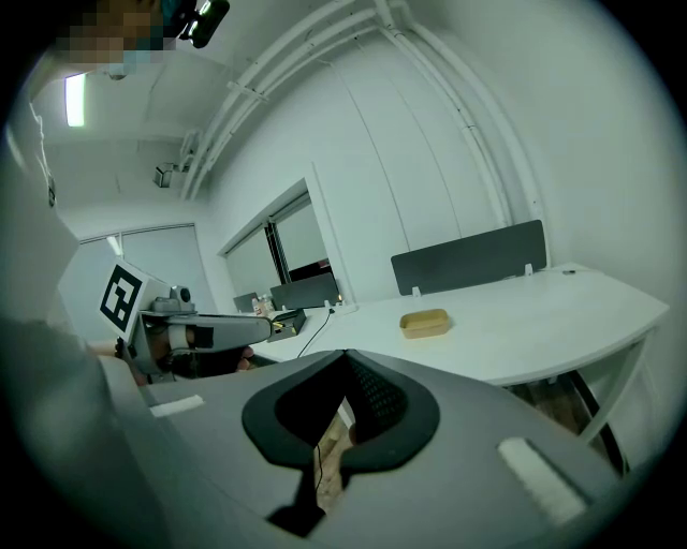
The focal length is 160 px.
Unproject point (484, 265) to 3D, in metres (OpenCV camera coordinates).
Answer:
(0.660, -0.032, 0.630)

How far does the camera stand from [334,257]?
3.741 feet

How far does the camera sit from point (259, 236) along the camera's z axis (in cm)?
178.9

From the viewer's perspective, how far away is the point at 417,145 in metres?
0.748

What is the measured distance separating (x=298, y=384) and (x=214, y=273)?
300.3 cm

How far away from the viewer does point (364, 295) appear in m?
1.111

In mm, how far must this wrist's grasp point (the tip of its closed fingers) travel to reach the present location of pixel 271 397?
63

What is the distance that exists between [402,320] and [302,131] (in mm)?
1561

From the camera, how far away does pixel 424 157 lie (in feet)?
2.455

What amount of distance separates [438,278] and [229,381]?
0.880 metres

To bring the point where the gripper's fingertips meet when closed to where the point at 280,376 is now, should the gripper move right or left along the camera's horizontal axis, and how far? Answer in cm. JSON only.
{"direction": "left", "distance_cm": 2.2}

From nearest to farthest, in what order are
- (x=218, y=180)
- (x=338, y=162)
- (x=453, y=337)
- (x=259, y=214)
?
(x=453, y=337) < (x=338, y=162) < (x=259, y=214) < (x=218, y=180)

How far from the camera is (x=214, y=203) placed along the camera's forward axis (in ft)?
6.968

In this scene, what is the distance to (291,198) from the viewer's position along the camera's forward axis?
142.7cm

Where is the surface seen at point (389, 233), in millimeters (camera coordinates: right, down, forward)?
(264, -235, 947)

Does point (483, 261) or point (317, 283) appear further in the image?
point (317, 283)

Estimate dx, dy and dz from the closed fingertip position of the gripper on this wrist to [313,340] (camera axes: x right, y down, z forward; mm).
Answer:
(-140, 269, 614)

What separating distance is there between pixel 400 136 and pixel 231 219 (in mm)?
2156

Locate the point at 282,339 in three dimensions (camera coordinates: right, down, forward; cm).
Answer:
(-34.2, 37.0, 81.9)

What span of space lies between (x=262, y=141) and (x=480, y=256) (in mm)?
2126

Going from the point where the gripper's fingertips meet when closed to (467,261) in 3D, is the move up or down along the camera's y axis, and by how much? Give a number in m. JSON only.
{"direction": "up", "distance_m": 0.105}

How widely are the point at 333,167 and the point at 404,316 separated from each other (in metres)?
1.055

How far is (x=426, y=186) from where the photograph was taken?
2.575 feet

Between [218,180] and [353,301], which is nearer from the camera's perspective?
[353,301]

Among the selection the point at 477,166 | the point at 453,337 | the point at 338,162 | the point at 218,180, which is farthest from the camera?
the point at 218,180

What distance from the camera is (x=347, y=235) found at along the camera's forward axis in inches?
42.72
